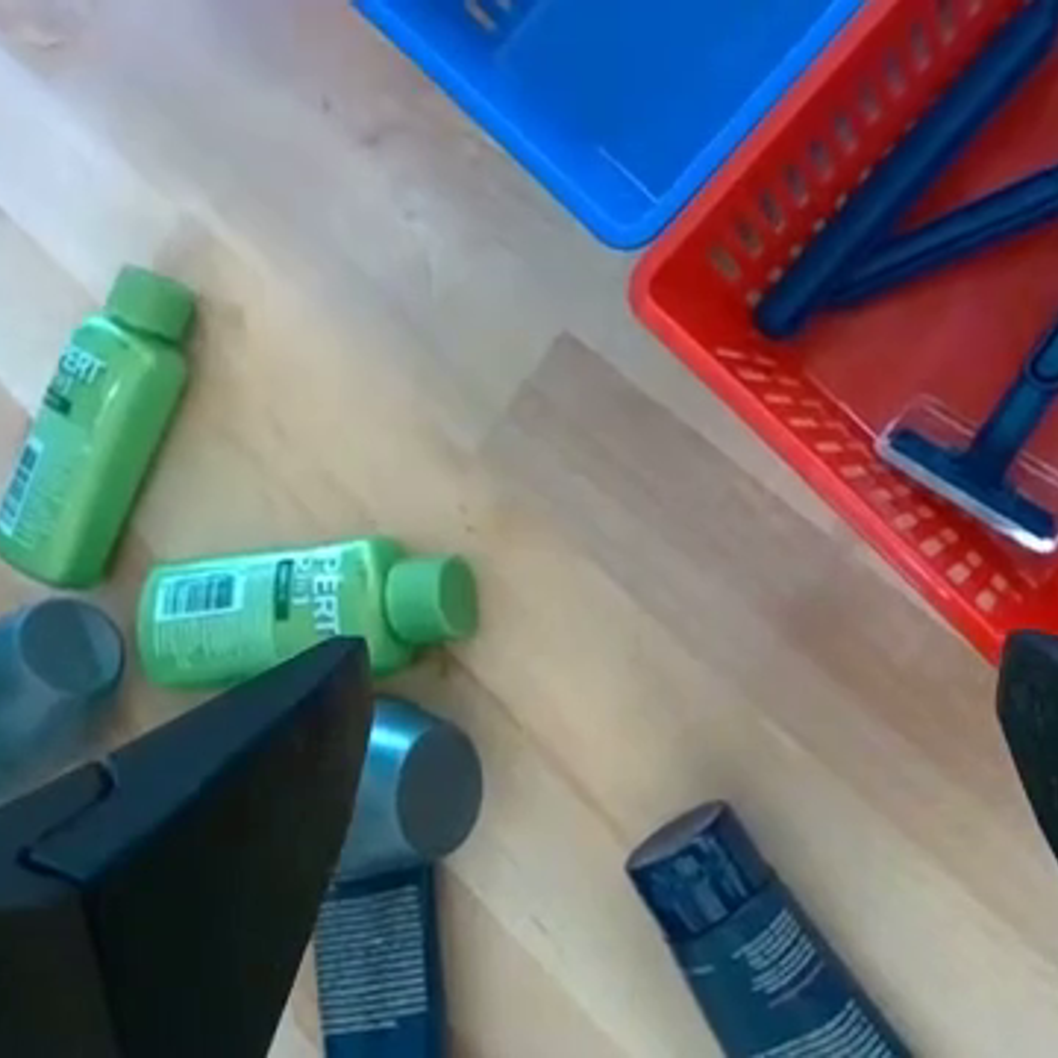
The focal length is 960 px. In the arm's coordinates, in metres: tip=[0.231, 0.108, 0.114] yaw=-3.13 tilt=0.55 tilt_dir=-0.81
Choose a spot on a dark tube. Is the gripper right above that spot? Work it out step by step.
Dark tube: pixel (747, 918)
Going straight down, the gripper lands at: (869, 621)
Error right in the picture ≈ -0.023 m
Error up in the picture ≈ -0.064 m
Picture right, in the arm's axes = (cos(yaw), sin(yaw)) = (cos(-3.13), sin(-3.13)) = (-1.000, -0.012)
Picture up, in the arm's axes = (-sin(yaw), cos(yaw)) = (0.012, -1.000)
Move = error right × picture right + error up × picture up = -0.023 × (-1.000, -0.012) + (-0.064) × (0.012, -1.000) = (0.022, 0.064) m
New position = tip + move = (0.231, 0.108) + (0.022, 0.064) = (0.253, 0.172) m
Distance to move = √(0.022² + 0.064²) = 0.068 m
Lined up (within 0.02 m)? 0.068 ≥ 0.02, so no
